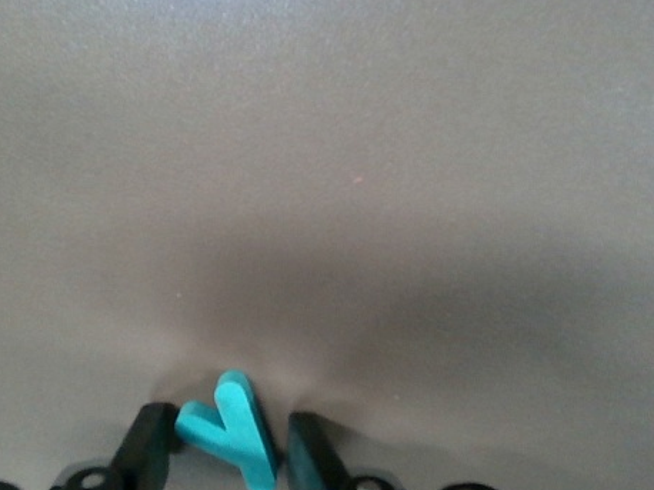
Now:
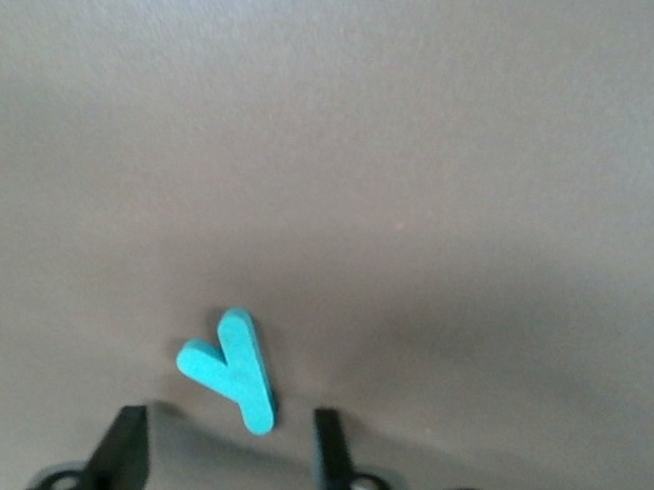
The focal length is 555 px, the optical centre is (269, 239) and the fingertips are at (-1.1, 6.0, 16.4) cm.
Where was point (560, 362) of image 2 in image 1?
[562, 346]
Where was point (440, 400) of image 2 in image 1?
[435, 395]
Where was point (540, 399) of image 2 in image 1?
[541, 387]
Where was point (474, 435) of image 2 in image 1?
[472, 428]
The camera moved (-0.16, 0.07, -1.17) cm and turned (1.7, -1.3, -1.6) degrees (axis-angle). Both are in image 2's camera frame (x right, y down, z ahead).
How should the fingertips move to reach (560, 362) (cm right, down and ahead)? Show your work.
Match in image 1: (562, 346)
Lens distortion: small
Without the rotation = (562, 346) rotated by (-1.7, 1.3, 1.6) degrees = (577, 373)
Parallax in x = 577 − 560 = 17 px
Pixels from centre = 577 − 269 = 308 px
Depth = (focal length × move right − pixels from centre × move ahead) ÷ parallax = (555 × (-0.16) − 308 × (-1.17)) ÷ 17 = (-88.8 − (-360.36)) ÷ 17 = 271.56 ÷ 17 = 16.0 cm
Right of the camera = (x − centre x) × depth ÷ focal length = (560 − 269) × 16.0 ÷ 555 = 8.4 cm
Down from the camera = (y − centre y) × depth ÷ focal length = (362 − 239) × 16.0 ÷ 555 = 3.5 cm
Offset = (right, down, depth) − fingertips = (8.4, 3.5, 16.0) − (-1.1, 6.0, 16.4) = (9.5, -2.5, -0.4) cm
Between the fingers? no
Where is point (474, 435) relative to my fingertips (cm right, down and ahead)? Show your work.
Match in image 1: (472, 428)
Lens distortion: small
Without the rotation = (472, 428) rotated by (-1.7, 1.3, 1.6) degrees = (483, 454)
Parallax in y = 454 − 435 = 19 px
Pixels from centre = 454 − 239 = 215 px
Depth = (focal length × move down − pixels from centre × move ahead) ÷ parallax = (555 × 0.07 − 215 × (-1.17)) ÷ 19 = (38.85 − (-251.55)) ÷ 19 = 290.4 ÷ 19 = 15.3 cm
Right of the camera = (x − centre x) × depth ÷ focal length = (474 − 269) × 15.3 ÷ 555 = 5.7 cm
Down from the camera = (y − centre y) × depth ÷ focal length = (435 − 239) × 15.3 ÷ 555 = 5.4 cm
Offset = (right, down, depth) − fingertips = (5.7, 5.4, 15.3) − (-1.1, 6.0, 16.4) = (6.8, -0.6, -1.1) cm
Between the fingers? no
